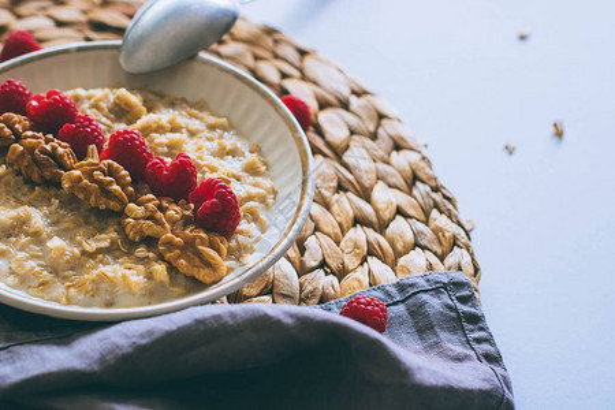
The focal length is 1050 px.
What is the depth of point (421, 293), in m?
0.43
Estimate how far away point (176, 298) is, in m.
0.40
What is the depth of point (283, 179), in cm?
44.9
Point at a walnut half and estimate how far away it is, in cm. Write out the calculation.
Pixel: (100, 183)
Endpoints: (64, 174), (133, 193)
Size in pixels = sqrt((133 - 64)^2 + (193 - 174)^2) = 72 px
Actual size: about 2.7 cm
Depth = focal length * actual size / size in pixels = 1050 * 2.7 / 72 = 39.4 cm
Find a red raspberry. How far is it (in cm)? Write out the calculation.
Pixel: (215, 207)
Endpoints: (201, 182), (231, 234)
Size in pixels = sqrt((231 - 201)^2 + (234 - 182)^2) = 60 px
Actual size: about 2.3 cm
Depth = focal length * actual size / size in pixels = 1050 * 2.3 / 60 = 40.2 cm
